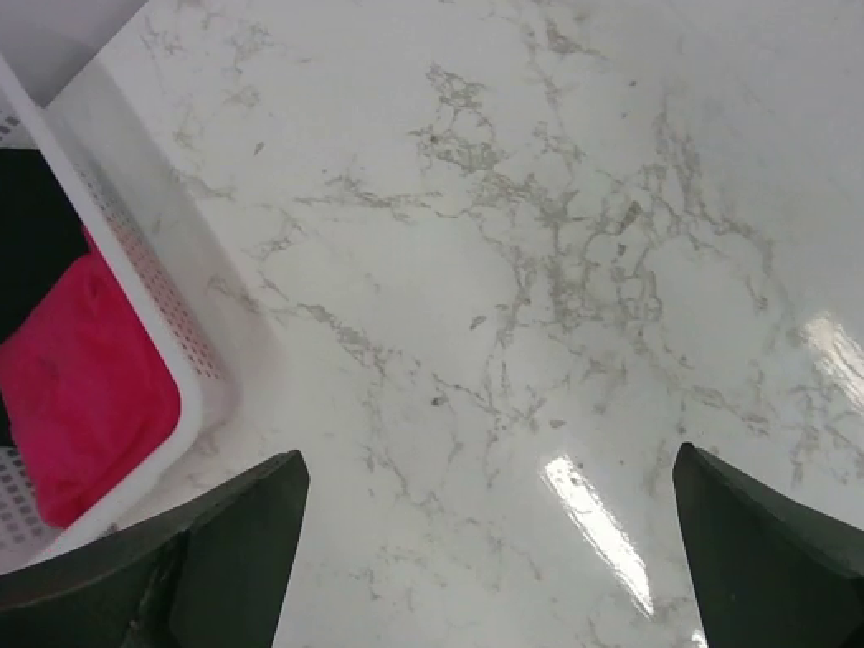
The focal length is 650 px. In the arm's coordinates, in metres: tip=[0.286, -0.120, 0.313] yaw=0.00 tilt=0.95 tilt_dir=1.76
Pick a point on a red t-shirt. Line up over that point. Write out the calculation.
Red t-shirt: at (80, 385)
Where the gripper would land: (606, 424)
Error right in the picture ≈ -0.374 m
Error up in the picture ≈ 0.030 m
Picture right, in the arm's axes = (cos(yaw), sin(yaw)) = (cos(0.00), sin(0.00)) = (1.000, 0.000)
Picture up, in the arm's axes = (-sin(yaw), cos(yaw)) = (0.000, 1.000)
Move = error right × picture right + error up × picture up = -0.374 × (1.000, 0.000) + 0.030 × (0.000, 1.000) = (-0.374, 0.030) m
New position = tip + move = (0.286, -0.120) + (-0.374, 0.030) = (-0.088, -0.090) m
Distance to move = √((-0.374)² + 0.030²) = 0.375 m
Lined up already (within 0.02 m)? 0.375 ≥ 0.02, so no
